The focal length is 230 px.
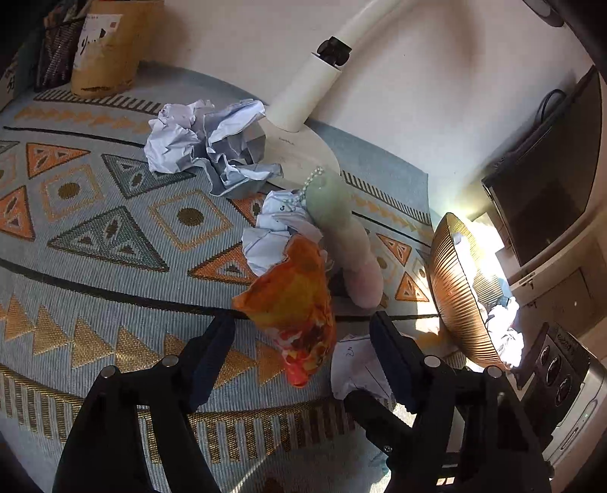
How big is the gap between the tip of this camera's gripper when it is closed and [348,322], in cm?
6.2

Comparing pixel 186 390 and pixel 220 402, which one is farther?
pixel 220 402

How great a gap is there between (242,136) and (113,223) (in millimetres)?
104

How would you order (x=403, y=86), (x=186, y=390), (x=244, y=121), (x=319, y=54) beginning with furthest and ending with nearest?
(x=403, y=86), (x=319, y=54), (x=244, y=121), (x=186, y=390)

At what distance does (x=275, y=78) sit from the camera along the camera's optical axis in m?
0.26

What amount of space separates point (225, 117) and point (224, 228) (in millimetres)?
77

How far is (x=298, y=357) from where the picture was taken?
0.364ft

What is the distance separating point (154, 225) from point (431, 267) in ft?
1.00

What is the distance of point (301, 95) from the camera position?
217 millimetres

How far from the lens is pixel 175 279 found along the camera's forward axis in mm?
119

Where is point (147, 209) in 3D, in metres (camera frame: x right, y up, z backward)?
(-0.101, 0.029, -0.128)

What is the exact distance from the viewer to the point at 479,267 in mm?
359

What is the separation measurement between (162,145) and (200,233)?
0.07 metres

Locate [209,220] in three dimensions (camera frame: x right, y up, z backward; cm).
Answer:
(-6.4, 2.3, -15.3)

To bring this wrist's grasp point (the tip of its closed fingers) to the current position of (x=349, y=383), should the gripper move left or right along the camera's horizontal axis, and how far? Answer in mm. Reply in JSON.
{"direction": "right", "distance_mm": 29}

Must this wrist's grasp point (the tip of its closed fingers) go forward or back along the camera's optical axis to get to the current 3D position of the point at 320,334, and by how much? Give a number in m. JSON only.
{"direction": "back", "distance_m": 0.021}

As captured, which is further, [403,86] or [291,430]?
[403,86]

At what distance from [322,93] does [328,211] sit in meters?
0.18

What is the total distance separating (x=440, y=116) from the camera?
312 mm

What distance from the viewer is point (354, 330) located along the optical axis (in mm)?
175

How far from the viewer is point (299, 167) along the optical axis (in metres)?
0.22

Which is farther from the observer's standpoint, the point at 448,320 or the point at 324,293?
the point at 448,320

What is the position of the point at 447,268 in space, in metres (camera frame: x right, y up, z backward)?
(0.168, -0.018, -0.230)

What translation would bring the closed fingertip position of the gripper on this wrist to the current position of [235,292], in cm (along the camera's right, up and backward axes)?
(-4.0, 1.1, -0.7)

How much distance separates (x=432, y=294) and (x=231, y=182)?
11.44 inches

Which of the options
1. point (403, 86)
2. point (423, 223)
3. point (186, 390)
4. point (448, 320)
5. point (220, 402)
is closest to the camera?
point (186, 390)

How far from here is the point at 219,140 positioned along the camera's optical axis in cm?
13.0
